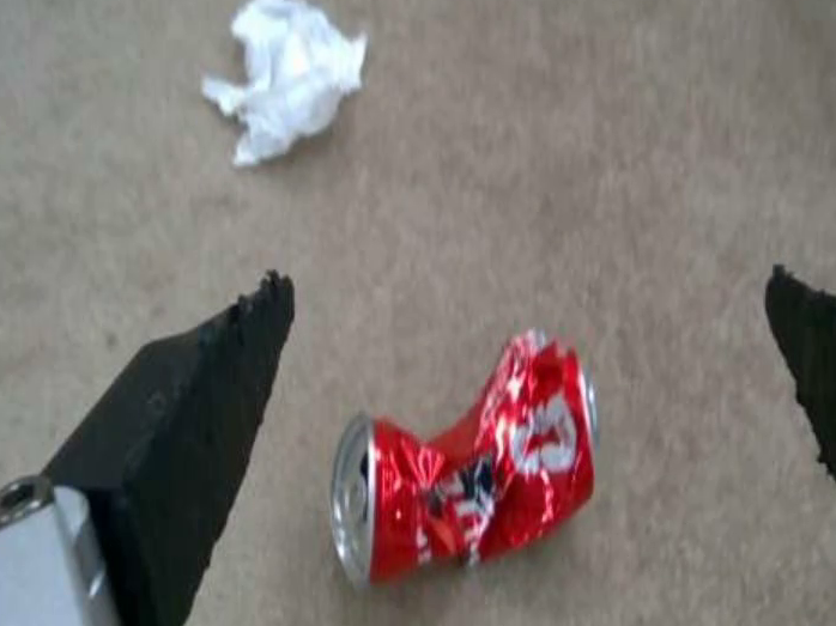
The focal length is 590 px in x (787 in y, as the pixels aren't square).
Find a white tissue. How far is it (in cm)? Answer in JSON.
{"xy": [283, 71], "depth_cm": 35.6}
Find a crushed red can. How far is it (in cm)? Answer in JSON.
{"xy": [472, 467], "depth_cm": 27.1}
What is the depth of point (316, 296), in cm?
33.1
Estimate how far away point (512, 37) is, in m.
0.440
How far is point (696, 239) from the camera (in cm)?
38.7
